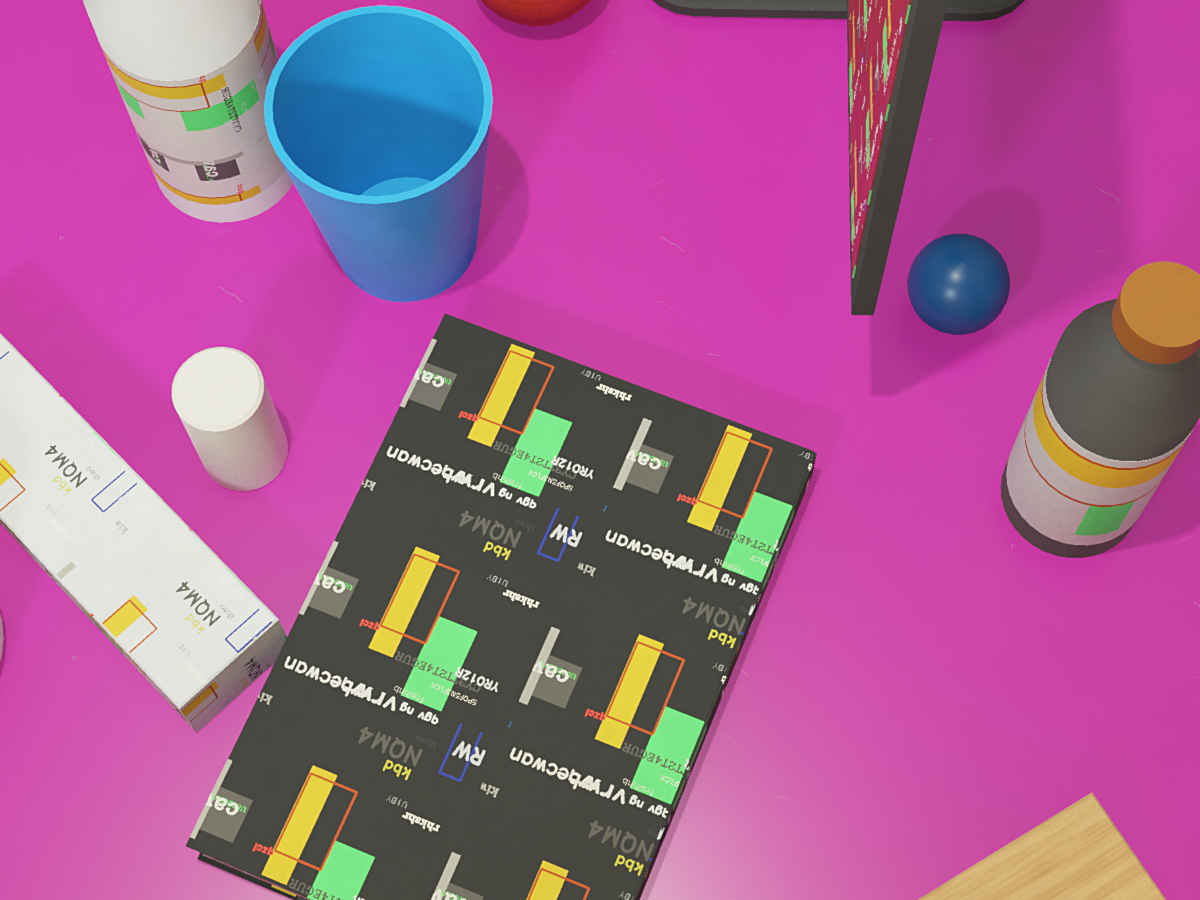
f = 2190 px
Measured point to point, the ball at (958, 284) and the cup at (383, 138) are 23.4 cm apart.
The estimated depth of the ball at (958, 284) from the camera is 83.8 cm.
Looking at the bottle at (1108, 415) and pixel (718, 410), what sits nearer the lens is the bottle at (1108, 415).
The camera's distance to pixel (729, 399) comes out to 86.2 cm.
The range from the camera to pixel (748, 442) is 83.0 cm.
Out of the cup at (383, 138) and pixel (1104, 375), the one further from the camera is the cup at (383, 138).
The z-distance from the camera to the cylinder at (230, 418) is 79.3 cm.
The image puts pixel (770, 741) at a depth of 81.0 cm.
